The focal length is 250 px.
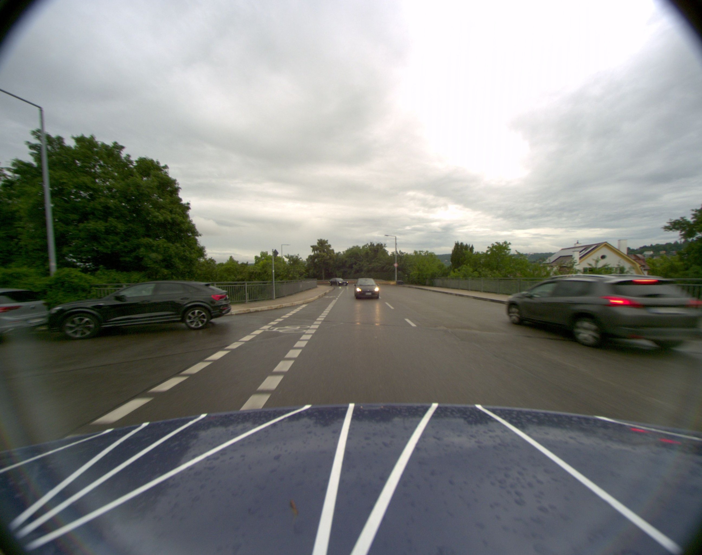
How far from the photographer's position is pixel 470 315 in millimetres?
10254

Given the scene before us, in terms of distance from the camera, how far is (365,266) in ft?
179

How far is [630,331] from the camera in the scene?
4498mm

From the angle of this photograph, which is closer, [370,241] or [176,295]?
[176,295]

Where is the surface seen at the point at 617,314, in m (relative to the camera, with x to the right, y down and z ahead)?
(4.89, 0.62, 4.54)

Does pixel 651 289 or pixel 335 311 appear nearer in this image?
pixel 651 289

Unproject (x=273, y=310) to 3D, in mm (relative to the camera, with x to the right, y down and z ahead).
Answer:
(-4082, 1549, 12746)

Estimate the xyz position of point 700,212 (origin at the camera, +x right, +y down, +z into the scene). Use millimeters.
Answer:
(28749, -5552, 20342)

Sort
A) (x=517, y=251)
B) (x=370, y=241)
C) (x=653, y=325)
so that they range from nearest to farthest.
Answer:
1. (x=653, y=325)
2. (x=517, y=251)
3. (x=370, y=241)

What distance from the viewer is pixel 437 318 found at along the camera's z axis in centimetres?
937

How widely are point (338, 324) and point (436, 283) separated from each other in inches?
1036

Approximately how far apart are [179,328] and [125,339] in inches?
66.6

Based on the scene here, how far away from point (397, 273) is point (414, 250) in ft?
59.8

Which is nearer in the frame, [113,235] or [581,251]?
[113,235]

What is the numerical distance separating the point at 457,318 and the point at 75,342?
11806mm

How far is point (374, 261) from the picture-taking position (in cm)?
5387

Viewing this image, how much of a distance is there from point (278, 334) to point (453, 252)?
3489 centimetres

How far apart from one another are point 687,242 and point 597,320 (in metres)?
27.8

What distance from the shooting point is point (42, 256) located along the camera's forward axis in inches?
426

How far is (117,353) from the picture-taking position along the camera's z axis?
19.2 feet

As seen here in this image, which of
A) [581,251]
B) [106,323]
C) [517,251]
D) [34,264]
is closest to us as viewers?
[106,323]

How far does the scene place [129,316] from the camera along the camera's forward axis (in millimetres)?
7078

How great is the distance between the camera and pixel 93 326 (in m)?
6.73
